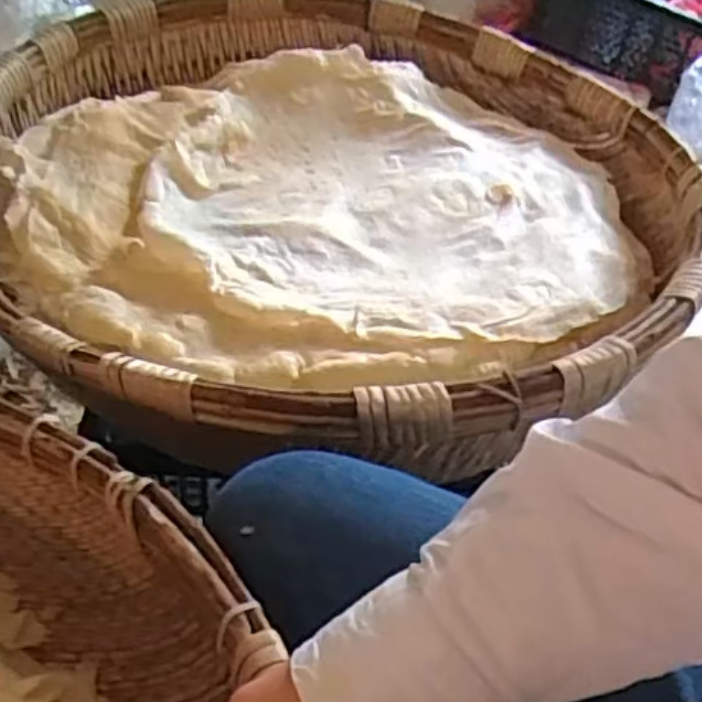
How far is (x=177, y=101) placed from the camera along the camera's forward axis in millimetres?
885

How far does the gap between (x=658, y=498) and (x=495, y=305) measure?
1.249 feet

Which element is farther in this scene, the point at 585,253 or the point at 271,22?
the point at 271,22

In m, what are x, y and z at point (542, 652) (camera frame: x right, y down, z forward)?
(0.074, 0.117, 0.341)

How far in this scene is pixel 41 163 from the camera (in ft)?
2.472

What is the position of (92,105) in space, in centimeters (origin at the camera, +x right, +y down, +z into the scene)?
(-24.5, -23.1, 83.3)

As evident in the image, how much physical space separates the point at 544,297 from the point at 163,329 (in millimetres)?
305

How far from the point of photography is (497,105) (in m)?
1.078

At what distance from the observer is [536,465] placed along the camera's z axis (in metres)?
0.363

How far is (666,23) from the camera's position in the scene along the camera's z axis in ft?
6.787

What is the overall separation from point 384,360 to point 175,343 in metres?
0.152

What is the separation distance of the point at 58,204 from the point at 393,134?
0.380 metres

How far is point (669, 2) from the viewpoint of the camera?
2.102m

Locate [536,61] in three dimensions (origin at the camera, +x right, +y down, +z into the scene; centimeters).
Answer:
(21.8, -34.0, 105.3)

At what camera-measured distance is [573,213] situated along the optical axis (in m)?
0.847

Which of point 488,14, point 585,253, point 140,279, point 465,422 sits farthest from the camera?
point 488,14

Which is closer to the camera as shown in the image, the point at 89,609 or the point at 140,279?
the point at 89,609

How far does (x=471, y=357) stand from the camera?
65.3 centimetres

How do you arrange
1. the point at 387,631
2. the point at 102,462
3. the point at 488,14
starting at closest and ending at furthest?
the point at 387,631, the point at 102,462, the point at 488,14

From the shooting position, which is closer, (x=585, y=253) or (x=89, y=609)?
(x=89, y=609)

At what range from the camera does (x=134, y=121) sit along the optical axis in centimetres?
83.5

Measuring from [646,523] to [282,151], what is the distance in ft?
2.179

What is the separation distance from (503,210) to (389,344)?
0.257 metres
